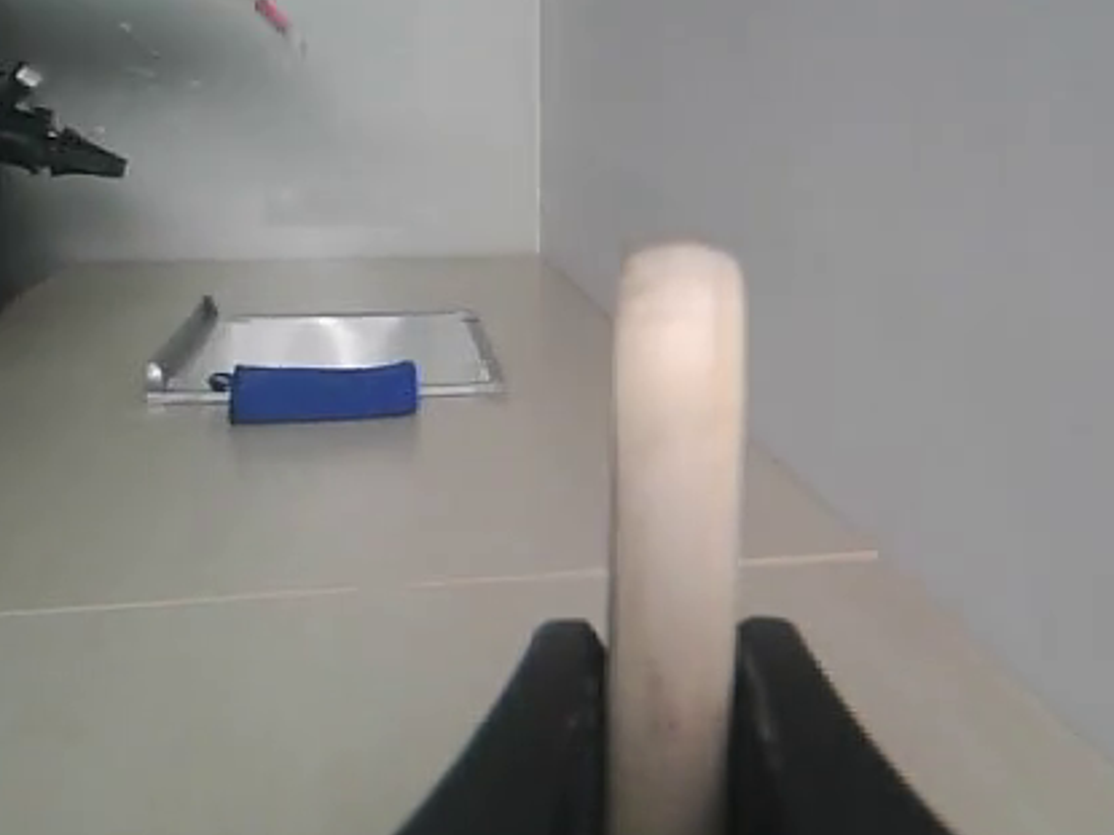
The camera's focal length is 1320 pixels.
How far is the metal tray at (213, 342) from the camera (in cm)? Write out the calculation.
Actual span ~ 31.2 cm
Opposite edges: (159, 350), (489, 350)
Span in pixels = 489 - 159 = 330 px
Depth = focal length * actual span / span in pixels = 1320 * 31.2 / 330 = 124.8 cm
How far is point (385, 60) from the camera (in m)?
1.990
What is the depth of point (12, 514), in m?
0.839
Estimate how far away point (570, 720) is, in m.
0.096
